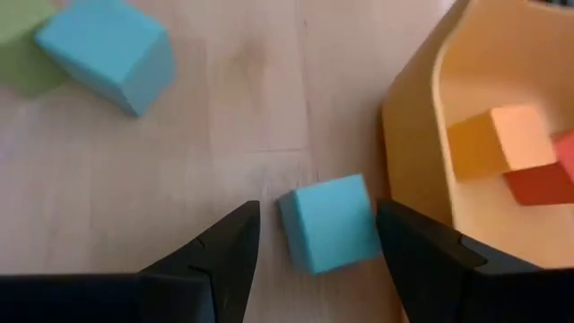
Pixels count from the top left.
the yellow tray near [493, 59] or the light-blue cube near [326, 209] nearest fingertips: the light-blue cube
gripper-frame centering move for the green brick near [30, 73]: left by 10.5cm, up by 5.0cm
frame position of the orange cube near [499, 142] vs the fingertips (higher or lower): higher
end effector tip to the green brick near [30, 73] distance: 11.7cm
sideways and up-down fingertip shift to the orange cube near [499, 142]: right by 8.3cm, up by 2.0cm
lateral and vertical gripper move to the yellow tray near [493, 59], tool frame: right by 9.2cm, up by 5.4cm
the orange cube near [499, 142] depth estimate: 12.8cm
